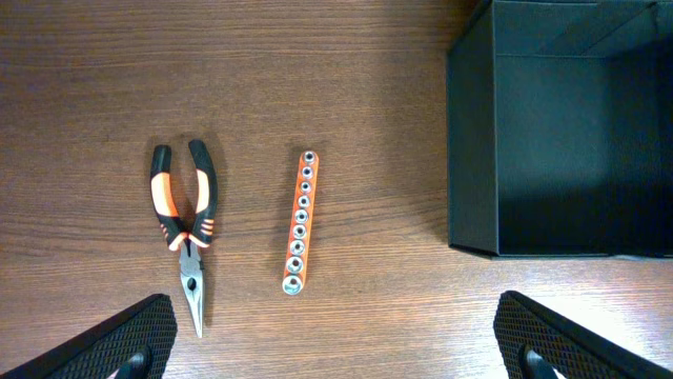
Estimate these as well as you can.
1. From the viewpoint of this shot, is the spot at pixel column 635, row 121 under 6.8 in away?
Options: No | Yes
No
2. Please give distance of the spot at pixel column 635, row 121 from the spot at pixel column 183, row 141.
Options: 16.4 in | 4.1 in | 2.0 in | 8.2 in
16.4 in
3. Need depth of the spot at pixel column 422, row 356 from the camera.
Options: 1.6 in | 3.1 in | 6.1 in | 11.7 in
11.7 in
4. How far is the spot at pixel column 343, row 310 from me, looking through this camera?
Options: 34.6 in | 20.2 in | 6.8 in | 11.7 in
11.7 in
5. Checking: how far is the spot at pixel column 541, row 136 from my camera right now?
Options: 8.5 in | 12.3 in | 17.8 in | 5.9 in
12.3 in
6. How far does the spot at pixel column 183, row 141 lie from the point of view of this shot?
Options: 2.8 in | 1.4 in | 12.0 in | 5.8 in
12.0 in
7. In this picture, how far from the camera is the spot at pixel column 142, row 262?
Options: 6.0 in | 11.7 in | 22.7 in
11.7 in
